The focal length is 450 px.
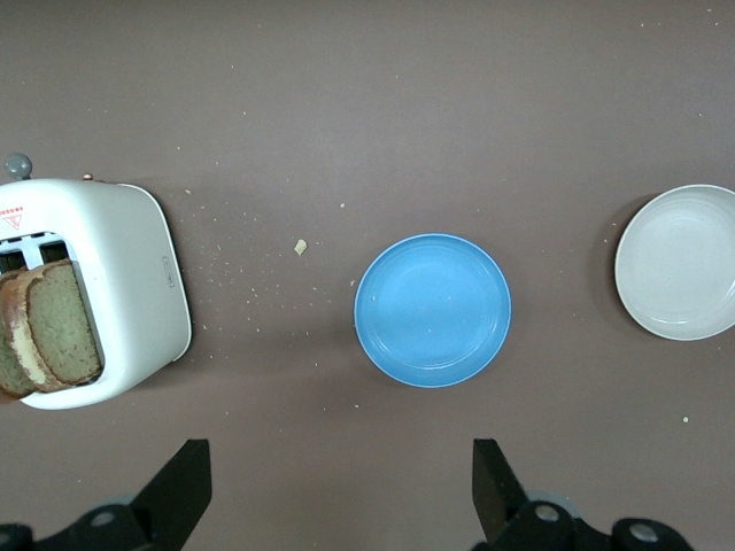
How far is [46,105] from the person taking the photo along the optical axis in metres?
0.544

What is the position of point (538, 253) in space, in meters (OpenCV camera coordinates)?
(0.217, -0.035, 0.577)

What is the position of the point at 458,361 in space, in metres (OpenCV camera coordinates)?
(0.115, 0.106, 0.586)

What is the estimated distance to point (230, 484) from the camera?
2.015 feet

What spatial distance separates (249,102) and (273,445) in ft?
1.479

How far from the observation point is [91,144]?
1.807 ft

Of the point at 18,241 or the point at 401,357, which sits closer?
the point at 18,241

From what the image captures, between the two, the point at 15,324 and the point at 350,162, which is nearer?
the point at 15,324

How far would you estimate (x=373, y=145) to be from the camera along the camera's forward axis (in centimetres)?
55.6

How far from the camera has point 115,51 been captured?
53.7 centimetres

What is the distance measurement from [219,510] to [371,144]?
0.540m

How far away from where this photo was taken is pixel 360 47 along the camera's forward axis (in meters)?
0.541

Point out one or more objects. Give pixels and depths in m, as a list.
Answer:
- white toaster (126, 287): 0.439 m
- beige plate (680, 261): 0.563 m
- blue plate (431, 310): 0.578 m

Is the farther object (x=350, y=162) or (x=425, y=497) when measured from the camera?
(x=425, y=497)

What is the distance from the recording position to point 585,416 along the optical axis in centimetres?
60.7

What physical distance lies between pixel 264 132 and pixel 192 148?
0.093m

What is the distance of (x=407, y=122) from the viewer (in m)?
0.553

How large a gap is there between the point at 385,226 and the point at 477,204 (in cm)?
12.1
